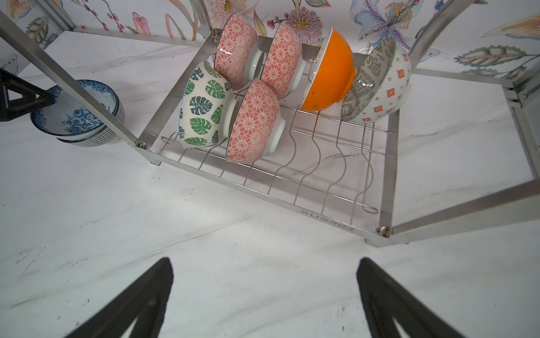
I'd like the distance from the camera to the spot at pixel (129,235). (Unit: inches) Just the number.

11.7

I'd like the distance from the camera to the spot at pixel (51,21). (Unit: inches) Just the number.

22.1

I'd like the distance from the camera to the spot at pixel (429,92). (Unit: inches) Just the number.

14.9

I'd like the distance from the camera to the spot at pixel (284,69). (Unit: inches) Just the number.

10.7

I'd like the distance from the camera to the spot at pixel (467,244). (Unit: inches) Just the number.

10.4

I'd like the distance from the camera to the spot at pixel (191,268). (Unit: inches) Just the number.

10.7

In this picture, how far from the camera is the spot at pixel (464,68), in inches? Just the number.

16.2

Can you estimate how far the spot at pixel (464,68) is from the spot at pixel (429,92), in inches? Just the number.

4.9

